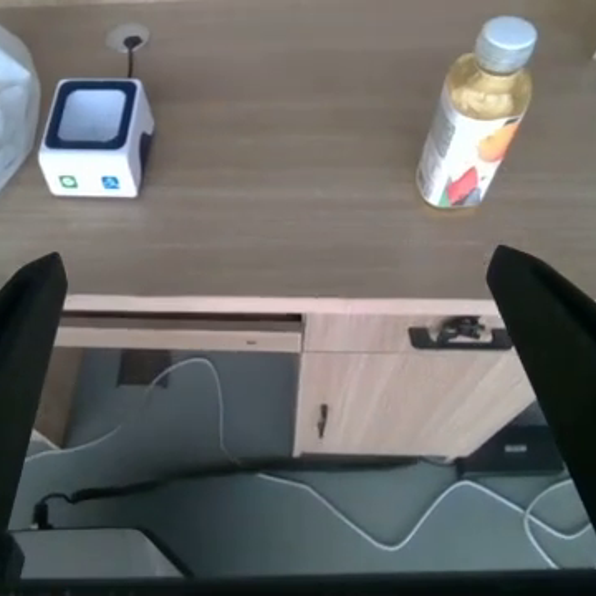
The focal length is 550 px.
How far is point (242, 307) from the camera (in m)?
0.52
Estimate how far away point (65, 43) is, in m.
0.72
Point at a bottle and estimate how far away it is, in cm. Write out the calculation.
Pixel: (474, 115)
Opposite edges: (439, 100), (518, 125)
Apparent span = sqrt((518 - 439)**2 + (125 - 100)**2) = 83 px
True span ~ 6.6 cm
Depth = focal length * true span / apparent span = 550 * 6.6 / 83 = 43.7 cm
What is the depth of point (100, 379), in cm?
123.9
